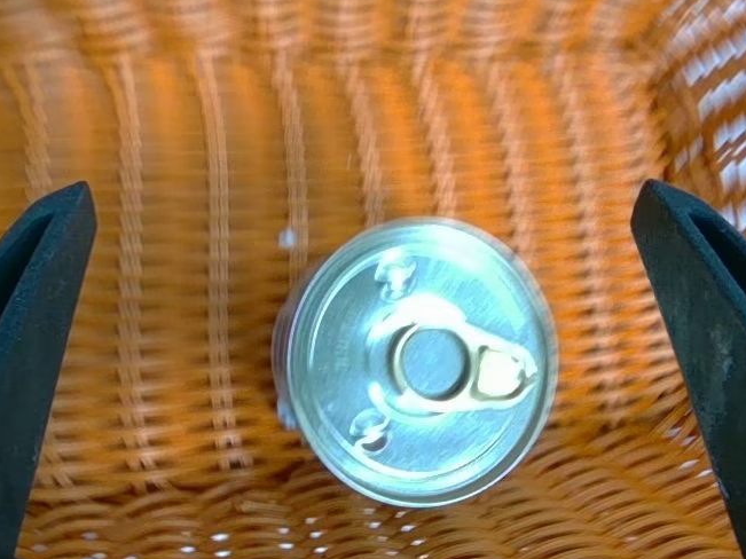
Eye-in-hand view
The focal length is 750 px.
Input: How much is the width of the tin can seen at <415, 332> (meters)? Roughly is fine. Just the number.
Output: 0.07
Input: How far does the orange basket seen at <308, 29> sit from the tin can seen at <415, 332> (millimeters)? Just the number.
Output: 92
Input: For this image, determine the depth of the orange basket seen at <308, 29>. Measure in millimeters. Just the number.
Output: 211
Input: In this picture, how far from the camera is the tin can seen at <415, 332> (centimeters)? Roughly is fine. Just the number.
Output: 18
